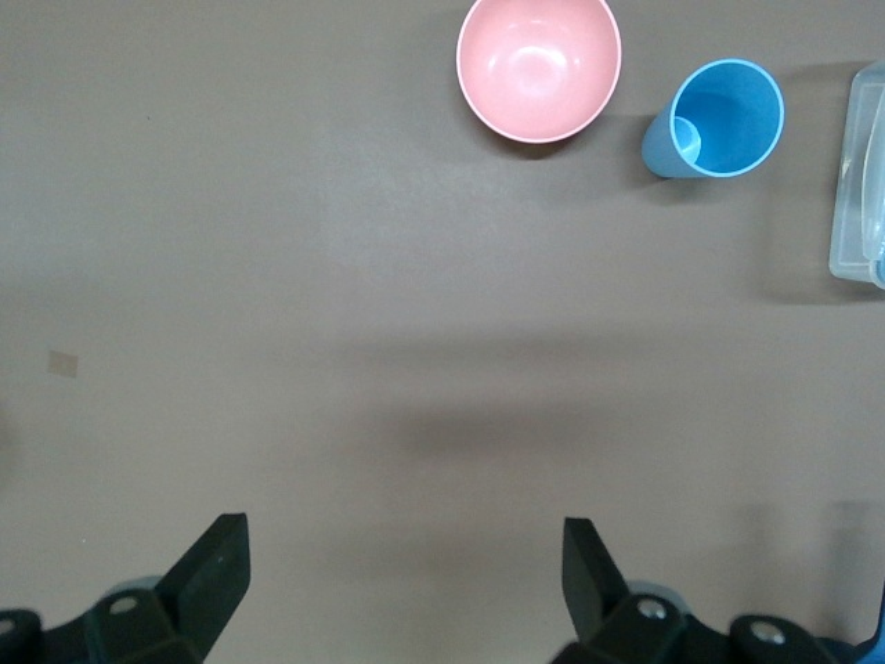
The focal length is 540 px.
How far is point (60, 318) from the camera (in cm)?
53.4
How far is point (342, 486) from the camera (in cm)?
55.1
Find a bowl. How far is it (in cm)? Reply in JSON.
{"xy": [539, 61], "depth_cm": 47.1}
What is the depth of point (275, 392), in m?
0.54
